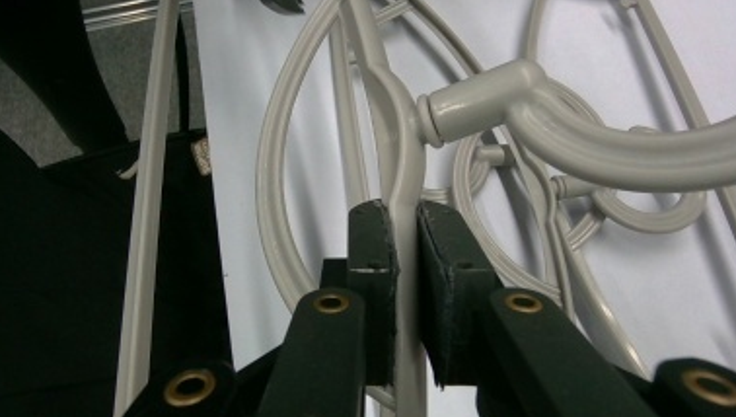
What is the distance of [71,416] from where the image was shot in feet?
0.704

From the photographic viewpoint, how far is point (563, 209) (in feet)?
0.792

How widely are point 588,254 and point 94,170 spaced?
396 mm

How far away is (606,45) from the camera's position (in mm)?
295

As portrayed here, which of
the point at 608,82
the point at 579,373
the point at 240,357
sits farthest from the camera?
the point at 608,82

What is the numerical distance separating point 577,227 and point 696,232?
71mm

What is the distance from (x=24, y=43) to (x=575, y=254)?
476 millimetres

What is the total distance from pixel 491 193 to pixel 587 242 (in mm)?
58

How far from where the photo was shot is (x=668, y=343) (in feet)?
0.697

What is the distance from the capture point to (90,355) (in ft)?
0.754

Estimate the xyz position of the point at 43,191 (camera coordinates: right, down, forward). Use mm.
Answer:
(-225, -11, 289)

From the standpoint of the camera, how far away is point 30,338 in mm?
227

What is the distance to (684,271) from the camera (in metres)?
0.227

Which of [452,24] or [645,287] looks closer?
[645,287]

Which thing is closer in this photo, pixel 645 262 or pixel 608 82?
pixel 645 262

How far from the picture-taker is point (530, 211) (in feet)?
0.799

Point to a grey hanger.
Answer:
[394,123]

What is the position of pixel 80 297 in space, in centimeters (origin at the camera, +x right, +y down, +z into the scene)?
(-17.0, 5.2, 24.6)
